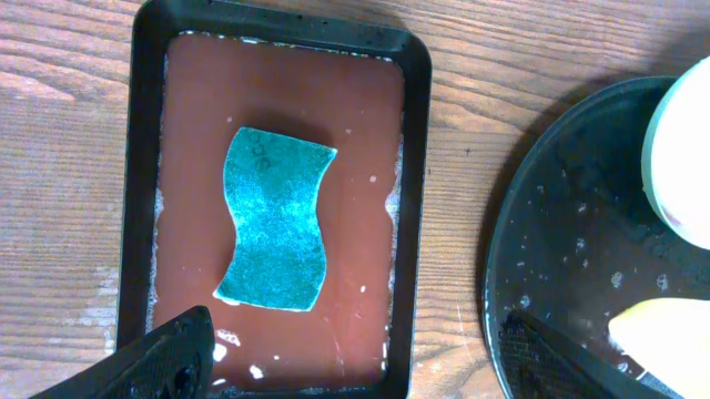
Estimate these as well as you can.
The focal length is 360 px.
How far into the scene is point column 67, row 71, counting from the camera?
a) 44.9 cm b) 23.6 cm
b) 23.6 cm
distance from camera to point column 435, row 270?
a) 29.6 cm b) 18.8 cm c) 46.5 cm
a) 29.6 cm
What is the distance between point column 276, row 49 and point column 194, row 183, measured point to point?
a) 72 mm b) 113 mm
b) 113 mm
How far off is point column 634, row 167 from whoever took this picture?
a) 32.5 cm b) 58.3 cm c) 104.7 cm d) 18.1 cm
a) 32.5 cm
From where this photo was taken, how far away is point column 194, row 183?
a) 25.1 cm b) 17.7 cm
a) 25.1 cm
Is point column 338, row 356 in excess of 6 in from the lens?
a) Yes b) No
a) Yes
